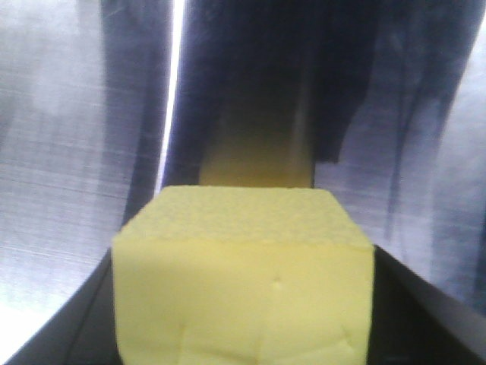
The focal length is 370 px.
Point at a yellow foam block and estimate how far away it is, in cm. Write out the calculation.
Pixel: (233, 275)
Edge pixels: (114, 275), (372, 275)
Span in pixels = 372 − 114 = 258 px
Physical span ≈ 5.0 cm
Depth = focal length × physical span / span in pixels = 370 × 5.0 / 258 = 7.2 cm
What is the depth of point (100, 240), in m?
0.177
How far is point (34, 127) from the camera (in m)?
0.173
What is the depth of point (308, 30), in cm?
15.7
